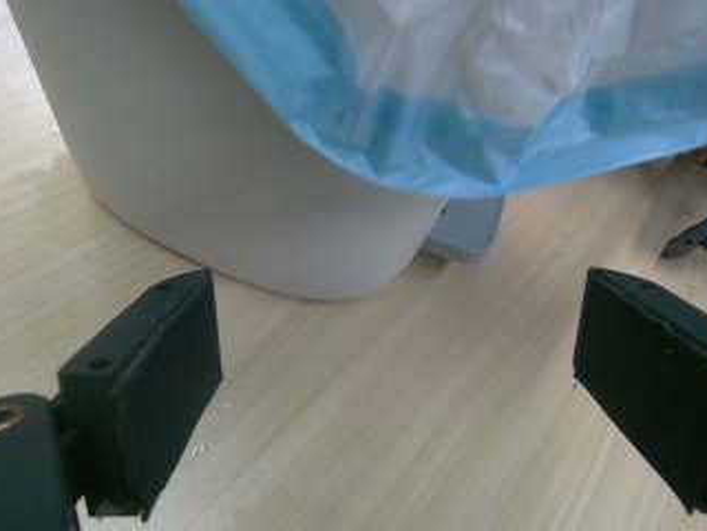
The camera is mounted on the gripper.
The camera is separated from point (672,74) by 4.2 inches.
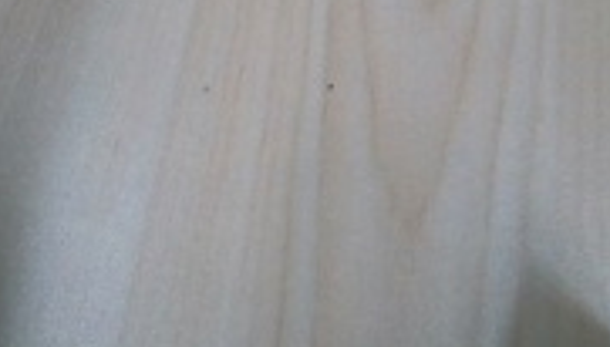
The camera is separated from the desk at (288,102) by 4.6 inches.
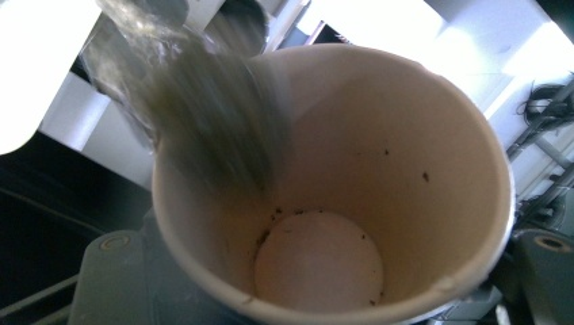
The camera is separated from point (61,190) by 39.8 inches.
